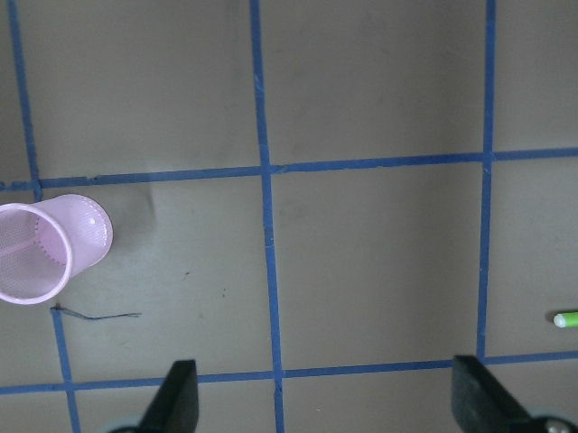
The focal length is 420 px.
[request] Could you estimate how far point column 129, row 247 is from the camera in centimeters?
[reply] 46.3 cm.
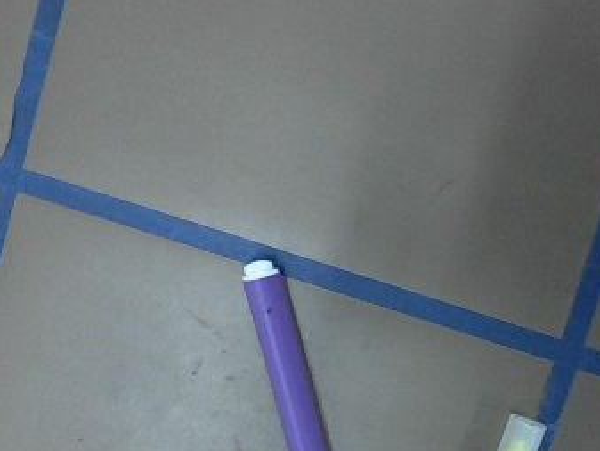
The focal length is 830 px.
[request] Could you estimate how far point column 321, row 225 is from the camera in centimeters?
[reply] 34.3 cm.
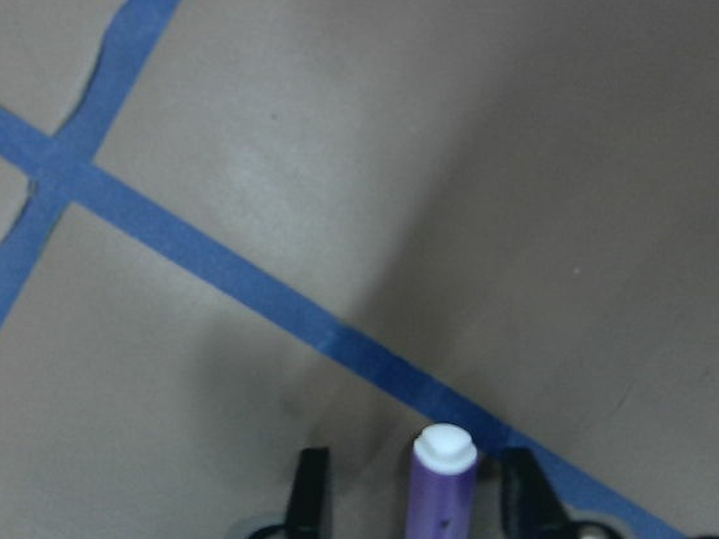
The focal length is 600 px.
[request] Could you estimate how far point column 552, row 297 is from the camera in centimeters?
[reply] 14.3 cm.
